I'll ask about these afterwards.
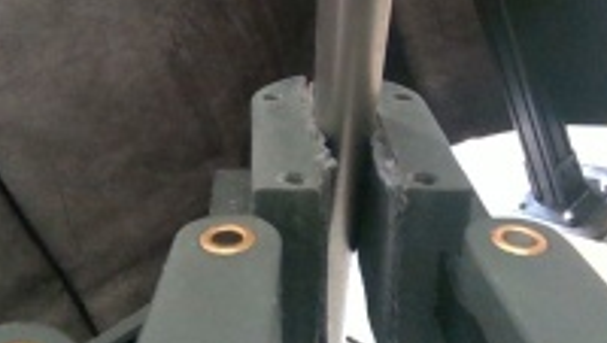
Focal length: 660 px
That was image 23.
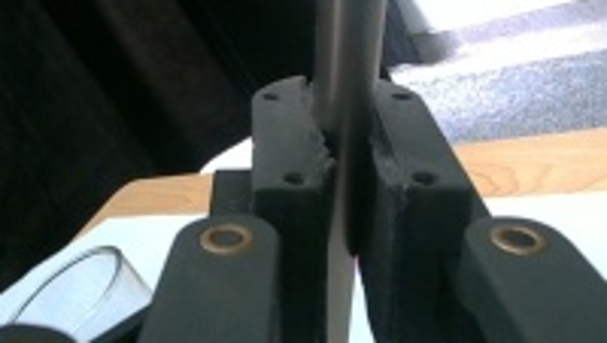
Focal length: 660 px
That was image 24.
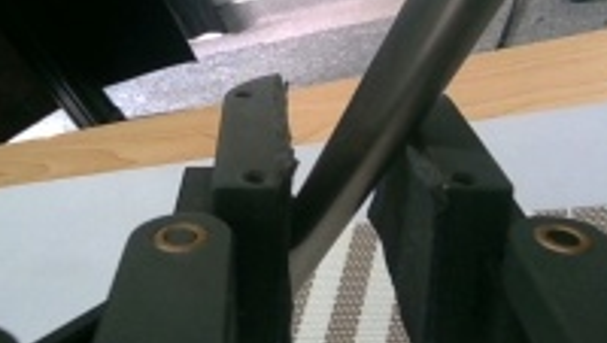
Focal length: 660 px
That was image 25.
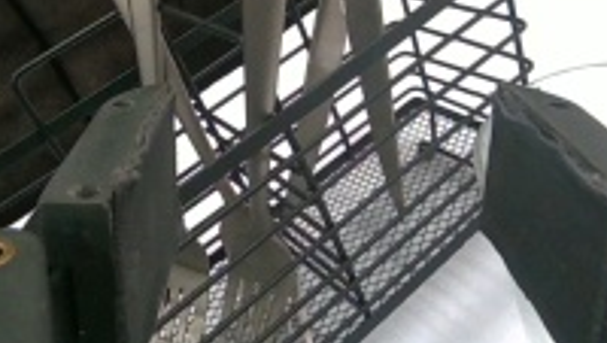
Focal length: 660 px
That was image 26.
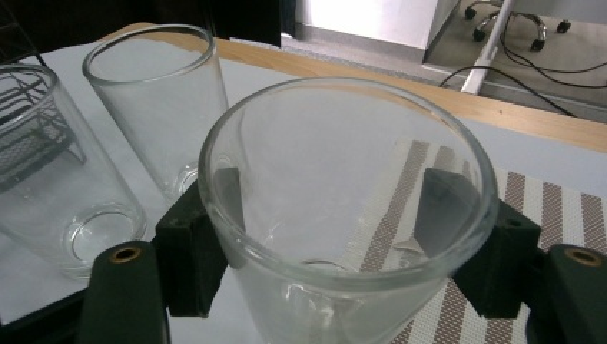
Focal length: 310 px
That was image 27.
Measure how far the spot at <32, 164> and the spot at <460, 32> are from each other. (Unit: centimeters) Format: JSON {"answer_cm": 214.1}
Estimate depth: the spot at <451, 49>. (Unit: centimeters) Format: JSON {"answer_cm": 168.0}
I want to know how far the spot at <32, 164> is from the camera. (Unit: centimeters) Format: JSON {"answer_cm": 12.5}
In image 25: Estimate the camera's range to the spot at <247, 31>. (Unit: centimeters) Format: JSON {"answer_cm": 195.2}
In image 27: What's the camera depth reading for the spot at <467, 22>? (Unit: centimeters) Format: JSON {"answer_cm": 189.4}
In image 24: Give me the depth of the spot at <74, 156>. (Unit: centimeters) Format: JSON {"answer_cm": 141.2}
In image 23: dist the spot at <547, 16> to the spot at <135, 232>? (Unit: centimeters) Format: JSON {"answer_cm": 94.7}
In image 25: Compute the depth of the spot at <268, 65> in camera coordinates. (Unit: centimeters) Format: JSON {"answer_cm": 175.3}
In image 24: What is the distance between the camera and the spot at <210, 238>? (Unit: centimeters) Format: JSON {"answer_cm": 7.5}
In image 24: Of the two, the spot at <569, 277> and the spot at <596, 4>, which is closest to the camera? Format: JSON {"answer": "spot at <569, 277>"}
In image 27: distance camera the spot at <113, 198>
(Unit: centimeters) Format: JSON {"answer_cm": 16.7}
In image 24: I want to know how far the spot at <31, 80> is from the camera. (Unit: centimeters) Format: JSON {"answer_cm": 132.3}
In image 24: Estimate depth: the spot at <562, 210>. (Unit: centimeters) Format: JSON {"answer_cm": 32.8}
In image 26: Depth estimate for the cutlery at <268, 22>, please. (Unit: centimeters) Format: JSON {"answer_cm": 16.4}
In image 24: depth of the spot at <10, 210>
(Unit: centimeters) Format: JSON {"answer_cm": 130.5}
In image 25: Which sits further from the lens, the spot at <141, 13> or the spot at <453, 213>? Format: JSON {"answer": "spot at <141, 13>"}
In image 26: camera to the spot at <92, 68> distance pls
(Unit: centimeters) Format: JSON {"answer_cm": 113.9}
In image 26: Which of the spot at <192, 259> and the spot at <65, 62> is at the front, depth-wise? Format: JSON {"answer": "spot at <192, 259>"}
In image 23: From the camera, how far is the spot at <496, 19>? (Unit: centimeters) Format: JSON {"answer_cm": 140.4}
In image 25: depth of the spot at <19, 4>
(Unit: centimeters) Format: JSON {"answer_cm": 142.2}
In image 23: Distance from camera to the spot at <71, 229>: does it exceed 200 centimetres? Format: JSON {"answer": false}
